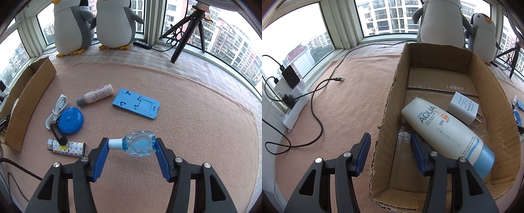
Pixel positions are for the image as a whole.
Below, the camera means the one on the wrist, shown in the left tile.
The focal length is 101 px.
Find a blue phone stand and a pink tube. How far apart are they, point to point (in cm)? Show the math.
Blue phone stand: at (135, 103), depth ≈ 17.1 cm
Pink tube: at (96, 95), depth ≈ 16.7 cm
Offset in the image plane ≈ 7.1 cm
Depth offset = 17.1 - 16.7 = 0.4 cm
Total distance = √(offset in the image plane² + depth offset²) = √(7.1² + 0.4²) = 7.1 cm
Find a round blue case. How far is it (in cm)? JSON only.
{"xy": [71, 118], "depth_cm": 15.0}
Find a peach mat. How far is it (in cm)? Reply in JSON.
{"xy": [196, 123], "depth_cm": 15.9}
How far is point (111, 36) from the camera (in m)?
0.23
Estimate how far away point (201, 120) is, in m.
0.16
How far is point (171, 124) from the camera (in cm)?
16.0
